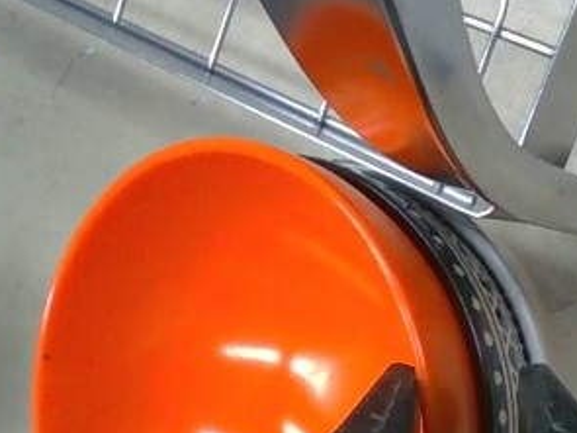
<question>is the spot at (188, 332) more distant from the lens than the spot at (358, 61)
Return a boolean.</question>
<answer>True</answer>
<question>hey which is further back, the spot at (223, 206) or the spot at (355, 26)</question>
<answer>spot at (223, 206)</answer>
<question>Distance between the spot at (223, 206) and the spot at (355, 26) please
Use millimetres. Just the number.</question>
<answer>111</answer>
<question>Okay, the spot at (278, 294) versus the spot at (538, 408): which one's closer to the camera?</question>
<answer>spot at (538, 408)</answer>
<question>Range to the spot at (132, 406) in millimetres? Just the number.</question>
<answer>214</answer>
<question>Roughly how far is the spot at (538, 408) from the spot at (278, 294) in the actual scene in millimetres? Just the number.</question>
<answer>94</answer>
